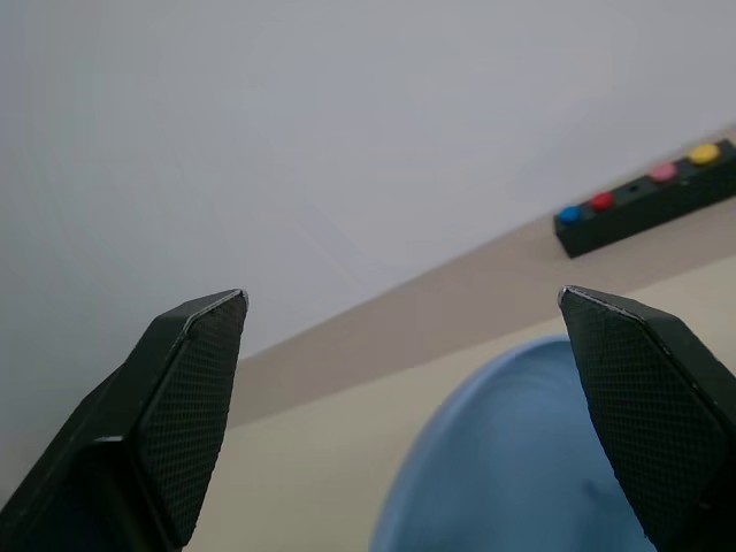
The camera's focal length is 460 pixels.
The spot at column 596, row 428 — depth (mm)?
Approximately 88 mm.
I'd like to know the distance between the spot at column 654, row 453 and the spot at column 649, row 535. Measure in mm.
Approximately 13 mm.
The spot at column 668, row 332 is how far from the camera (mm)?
Somewhere near 71 mm.
